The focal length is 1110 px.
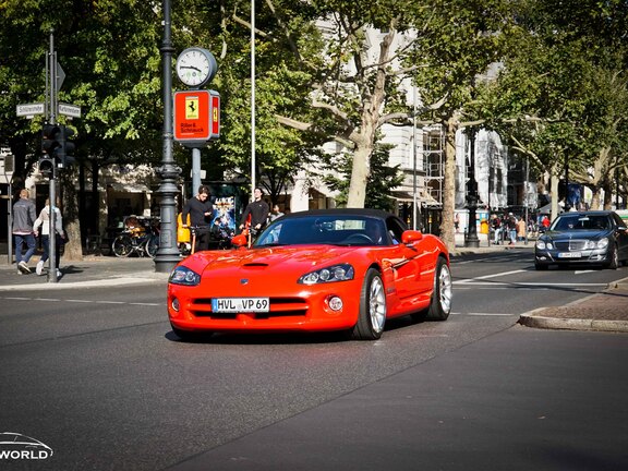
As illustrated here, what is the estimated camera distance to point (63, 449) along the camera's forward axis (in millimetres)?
5675

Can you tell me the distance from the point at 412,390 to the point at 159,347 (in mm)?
3608

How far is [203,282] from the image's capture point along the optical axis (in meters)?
10.7

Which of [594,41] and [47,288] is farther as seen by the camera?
[594,41]

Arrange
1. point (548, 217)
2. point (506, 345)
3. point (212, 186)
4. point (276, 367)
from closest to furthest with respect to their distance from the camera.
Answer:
1. point (276, 367)
2. point (506, 345)
3. point (212, 186)
4. point (548, 217)

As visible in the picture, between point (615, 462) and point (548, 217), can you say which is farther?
point (548, 217)

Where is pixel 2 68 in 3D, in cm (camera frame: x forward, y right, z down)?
(3341, -940, -505)

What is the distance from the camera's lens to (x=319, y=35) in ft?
155

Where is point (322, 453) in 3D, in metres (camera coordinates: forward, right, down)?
(5.63, 0.04, 1.10)

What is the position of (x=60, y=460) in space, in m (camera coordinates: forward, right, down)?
(5.41, -1.24, 1.10)

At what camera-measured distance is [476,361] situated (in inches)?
372

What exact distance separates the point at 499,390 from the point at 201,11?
3240cm

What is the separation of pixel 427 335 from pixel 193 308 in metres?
2.52

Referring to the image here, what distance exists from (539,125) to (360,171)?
3558 centimetres

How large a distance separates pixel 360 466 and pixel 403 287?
6.69 metres

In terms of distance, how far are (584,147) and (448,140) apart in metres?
8.94

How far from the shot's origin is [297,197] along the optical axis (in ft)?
212

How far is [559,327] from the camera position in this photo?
12.3 meters

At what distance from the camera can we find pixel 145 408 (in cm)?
701

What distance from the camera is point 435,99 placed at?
138 feet

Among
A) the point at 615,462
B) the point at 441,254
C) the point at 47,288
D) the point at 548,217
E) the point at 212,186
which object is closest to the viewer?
the point at 615,462

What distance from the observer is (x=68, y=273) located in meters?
26.0

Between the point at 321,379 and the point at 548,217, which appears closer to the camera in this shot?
the point at 321,379
